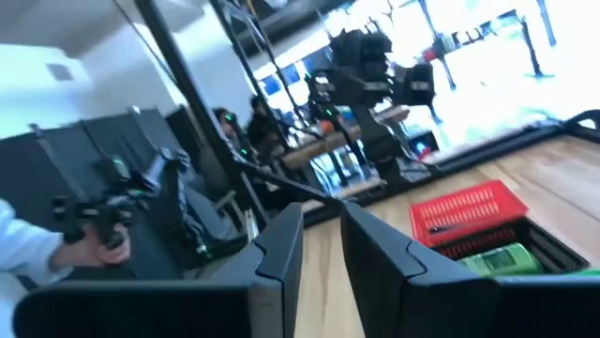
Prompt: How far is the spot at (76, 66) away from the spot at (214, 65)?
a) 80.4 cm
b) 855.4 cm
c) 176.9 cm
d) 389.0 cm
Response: c)

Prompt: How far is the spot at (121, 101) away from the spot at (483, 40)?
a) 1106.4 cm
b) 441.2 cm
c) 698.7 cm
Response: b)

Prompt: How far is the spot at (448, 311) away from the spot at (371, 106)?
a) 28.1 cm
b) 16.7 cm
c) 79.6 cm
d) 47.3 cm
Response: d)

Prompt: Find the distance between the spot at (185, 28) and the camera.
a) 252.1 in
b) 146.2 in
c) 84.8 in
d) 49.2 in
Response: b)

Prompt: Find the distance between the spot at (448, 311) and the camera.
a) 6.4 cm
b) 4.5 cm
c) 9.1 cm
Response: b)

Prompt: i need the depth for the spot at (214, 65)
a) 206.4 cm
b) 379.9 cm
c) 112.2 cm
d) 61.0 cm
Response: b)

